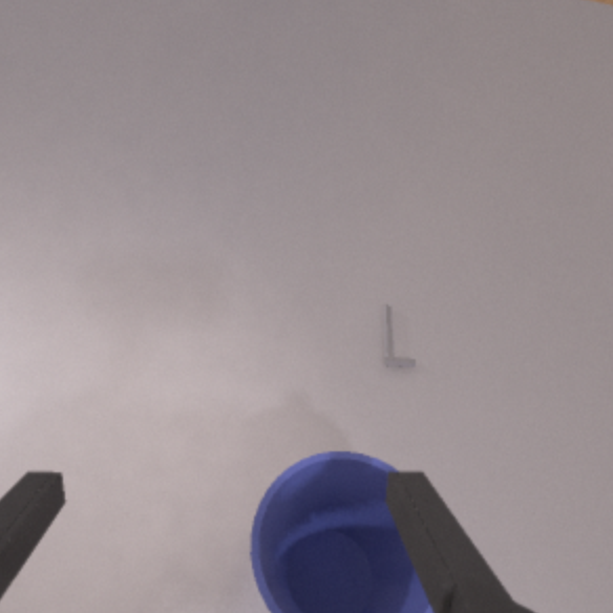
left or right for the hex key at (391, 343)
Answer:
right
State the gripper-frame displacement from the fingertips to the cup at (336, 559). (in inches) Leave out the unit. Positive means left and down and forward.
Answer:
(-1.9, 3.4, 2.7)
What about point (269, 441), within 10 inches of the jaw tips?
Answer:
yep
